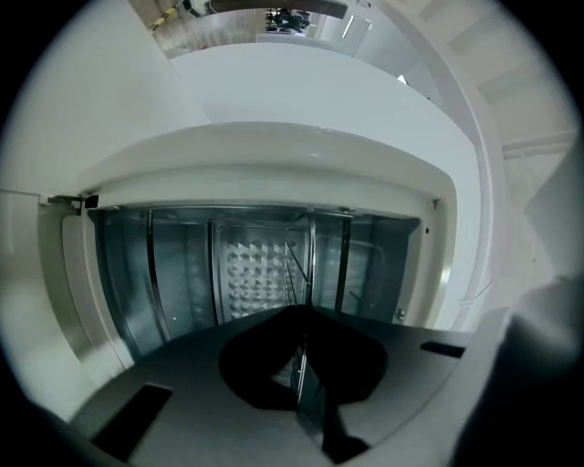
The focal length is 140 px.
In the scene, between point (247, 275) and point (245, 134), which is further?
point (247, 275)

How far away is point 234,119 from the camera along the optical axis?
0.788ft

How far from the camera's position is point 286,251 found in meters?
0.292

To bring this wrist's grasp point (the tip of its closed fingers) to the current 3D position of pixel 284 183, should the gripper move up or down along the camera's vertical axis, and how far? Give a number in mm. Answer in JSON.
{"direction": "up", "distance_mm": 76}

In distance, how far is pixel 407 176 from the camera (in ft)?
0.147

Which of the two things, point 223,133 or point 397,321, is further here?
point 397,321

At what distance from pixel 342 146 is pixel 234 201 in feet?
0.155

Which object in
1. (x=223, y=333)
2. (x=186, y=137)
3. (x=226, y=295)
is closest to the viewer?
(x=186, y=137)

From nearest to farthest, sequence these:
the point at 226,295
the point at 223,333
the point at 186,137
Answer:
the point at 186,137, the point at 223,333, the point at 226,295

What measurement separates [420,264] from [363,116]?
0.425m

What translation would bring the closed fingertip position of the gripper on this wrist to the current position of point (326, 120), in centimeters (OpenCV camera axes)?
(7.0, -33.5, 15.9)

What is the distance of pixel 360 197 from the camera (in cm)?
5.7

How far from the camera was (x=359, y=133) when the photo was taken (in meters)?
0.282

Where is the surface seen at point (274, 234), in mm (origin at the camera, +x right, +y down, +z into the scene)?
(-41, -5, 288)

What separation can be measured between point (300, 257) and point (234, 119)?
1.142 ft

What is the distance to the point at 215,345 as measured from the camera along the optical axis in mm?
48

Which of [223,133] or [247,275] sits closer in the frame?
[223,133]

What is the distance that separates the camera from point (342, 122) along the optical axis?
0.900 feet

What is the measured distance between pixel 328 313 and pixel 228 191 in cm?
9.0

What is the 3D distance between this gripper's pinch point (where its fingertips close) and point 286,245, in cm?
18.7

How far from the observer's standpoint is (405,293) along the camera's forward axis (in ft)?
0.210

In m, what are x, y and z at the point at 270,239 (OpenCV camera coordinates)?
(-0.049, 0.004, 0.287)

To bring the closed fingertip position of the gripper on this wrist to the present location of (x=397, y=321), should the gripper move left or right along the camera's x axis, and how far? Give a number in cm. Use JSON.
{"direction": "right", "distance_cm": 5.6}

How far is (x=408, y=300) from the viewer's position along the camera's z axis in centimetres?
6.2

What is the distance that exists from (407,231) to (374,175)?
48 millimetres

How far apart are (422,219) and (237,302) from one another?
0.337 m

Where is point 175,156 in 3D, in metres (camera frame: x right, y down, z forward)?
(-0.041, -0.028, 0.035)
